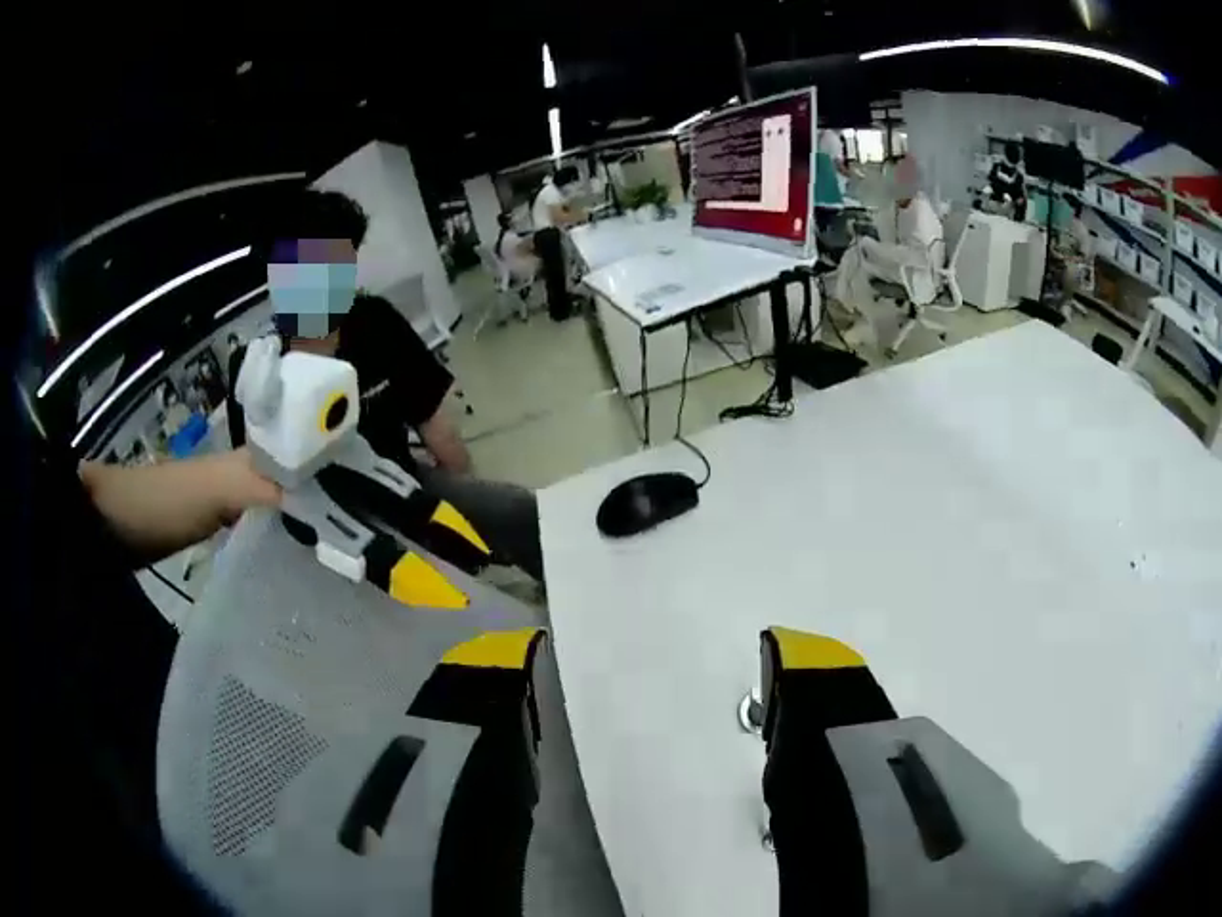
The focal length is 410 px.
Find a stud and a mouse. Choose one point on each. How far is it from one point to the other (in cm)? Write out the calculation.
Stud: at (749, 713), depth ≈ 25.0 cm
Mouse: at (646, 503), depth ≈ 41.9 cm
Gap in the image plane ≈ 16.1 cm
Depth gap = 41.9 − 25.0 = 16.9 cm
Total distance = √(gap in the image plane² + depth gap²) = √(16.1² + 16.9²) = 23.3 cm
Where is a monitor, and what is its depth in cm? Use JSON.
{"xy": [758, 169], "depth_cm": 47.8}
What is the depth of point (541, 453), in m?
2.03
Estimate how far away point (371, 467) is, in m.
0.24
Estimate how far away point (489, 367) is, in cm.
317.9
